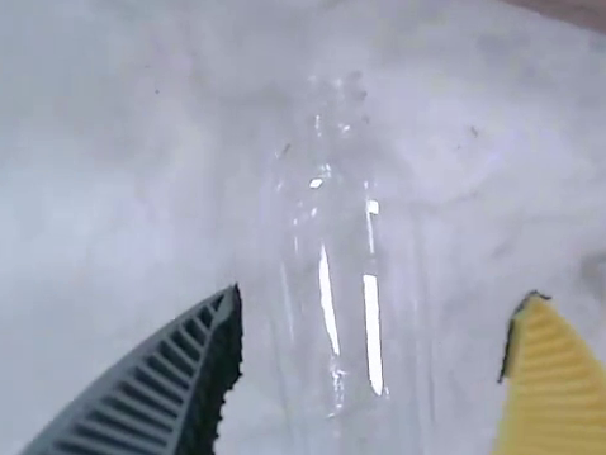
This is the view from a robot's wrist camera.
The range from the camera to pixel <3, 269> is 169 millimetres.
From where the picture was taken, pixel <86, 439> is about 86 millimetres away.
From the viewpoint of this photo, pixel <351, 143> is 171 millimetres away.
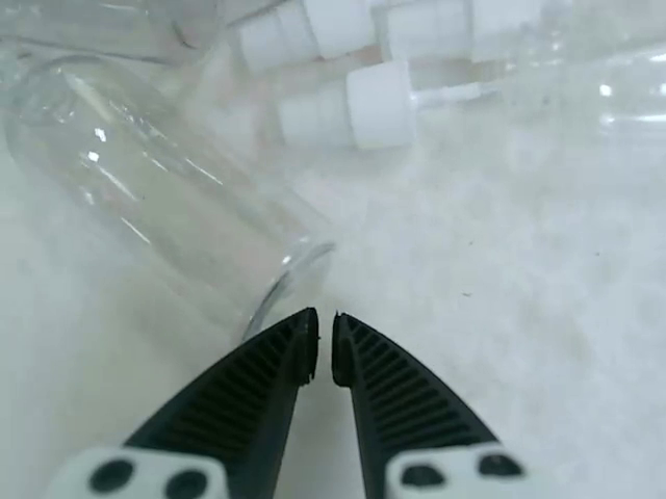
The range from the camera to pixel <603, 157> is 131 millimetres.
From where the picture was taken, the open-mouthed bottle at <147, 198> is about 150 millimetres away.
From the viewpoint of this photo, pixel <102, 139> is 152 millimetres away.
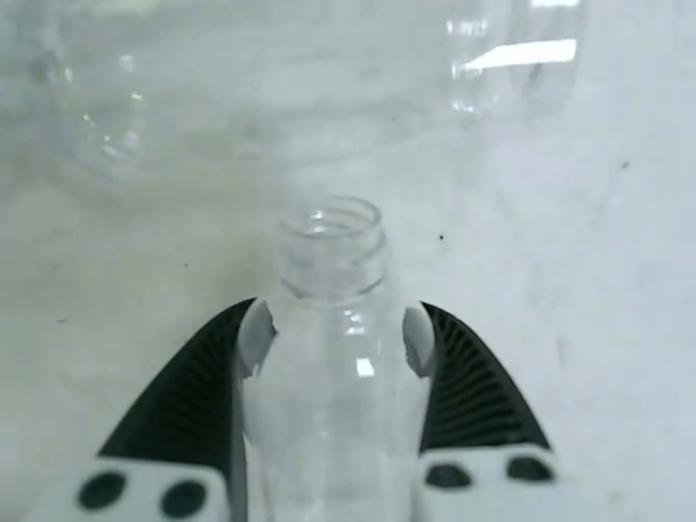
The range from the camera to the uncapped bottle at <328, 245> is 131 millimetres.
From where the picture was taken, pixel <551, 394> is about 148 millimetres away.
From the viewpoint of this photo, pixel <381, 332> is 137 millimetres away.
